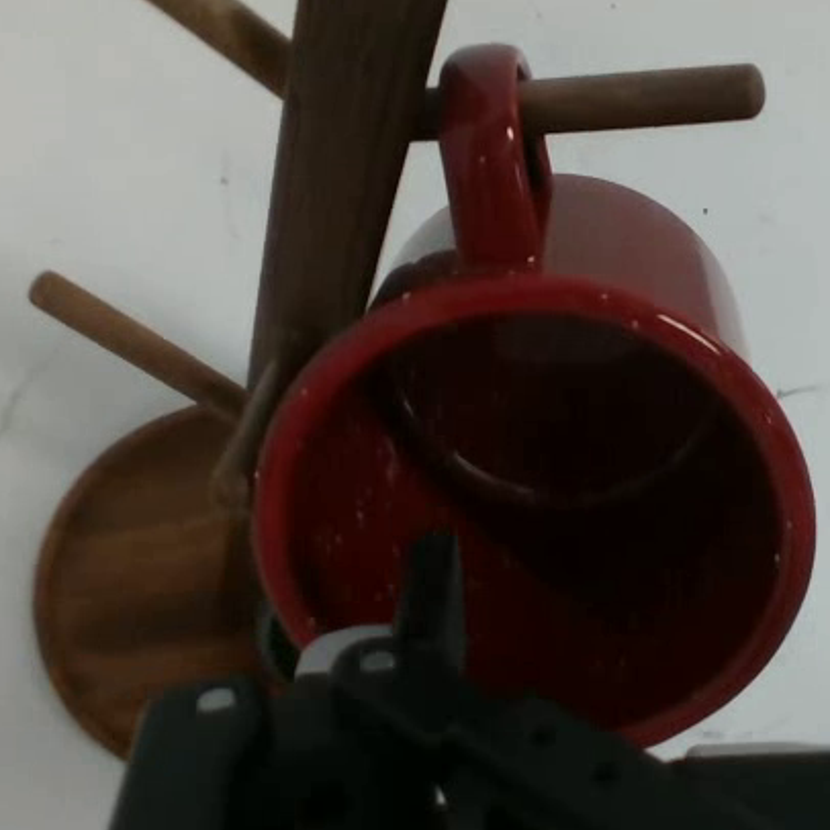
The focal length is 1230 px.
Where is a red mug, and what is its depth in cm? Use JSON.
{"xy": [538, 395], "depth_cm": 28.0}
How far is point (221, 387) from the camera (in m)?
0.318
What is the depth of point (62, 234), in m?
0.490
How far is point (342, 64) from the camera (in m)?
0.206
